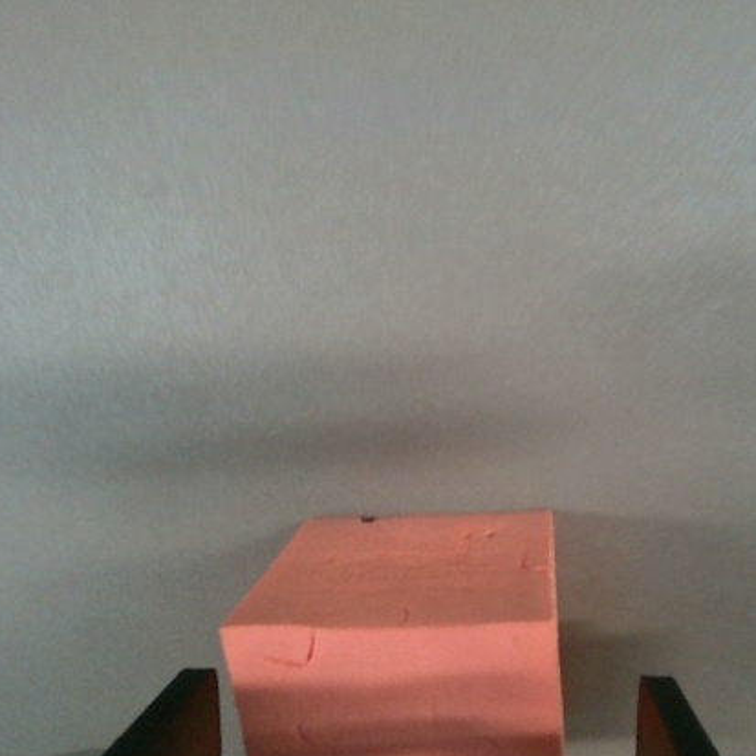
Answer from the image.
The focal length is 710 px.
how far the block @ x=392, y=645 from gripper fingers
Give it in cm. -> 5.4 centimeters
